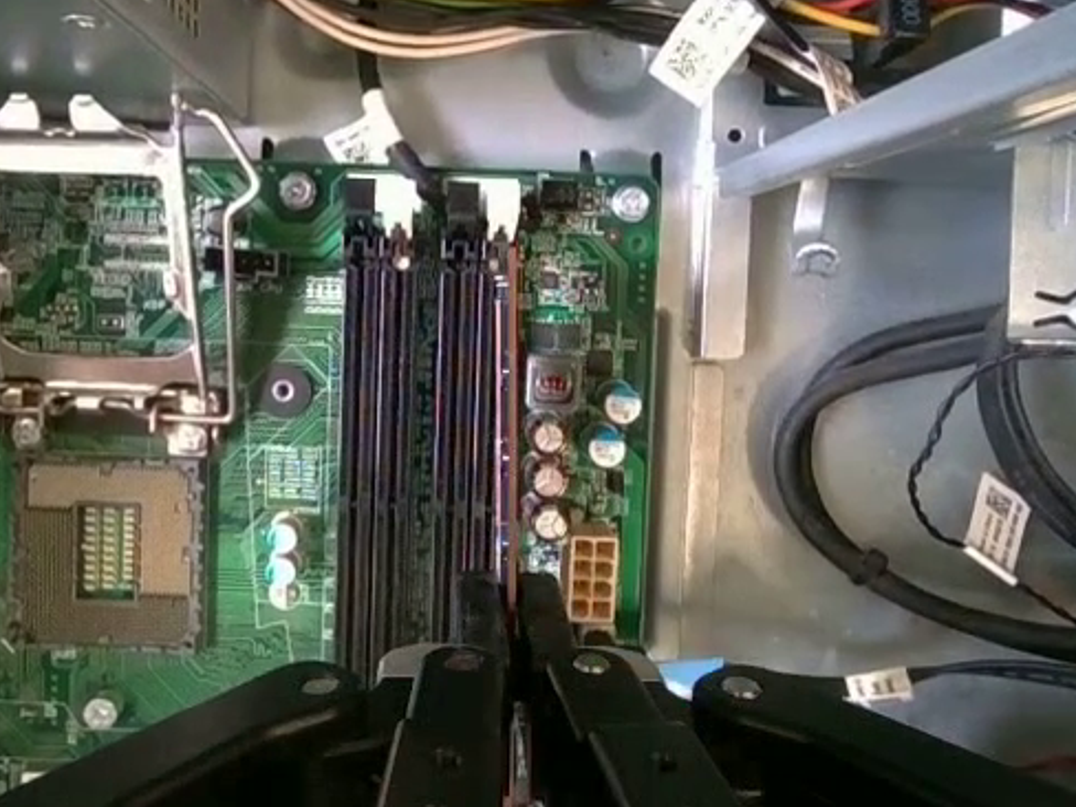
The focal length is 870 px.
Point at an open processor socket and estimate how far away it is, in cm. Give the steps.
Pixel: (109, 554)
Opposite edges: (105, 644), (109, 463)
Span in pixels = sqrt((109 - 105)**2 + (644 - 463)**2) = 181 px
Physical span ~ 4.0 cm
Distance from the camera = focal length * physical span / span in pixels = 870 * 4.0 / 181 = 19.2 cm
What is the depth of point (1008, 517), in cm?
19.8
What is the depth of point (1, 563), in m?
0.190
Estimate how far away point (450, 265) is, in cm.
18.2
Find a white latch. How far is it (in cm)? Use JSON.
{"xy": [503, 199], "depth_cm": 17.2}
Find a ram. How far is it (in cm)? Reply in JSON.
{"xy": [508, 428], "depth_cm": 17.7}
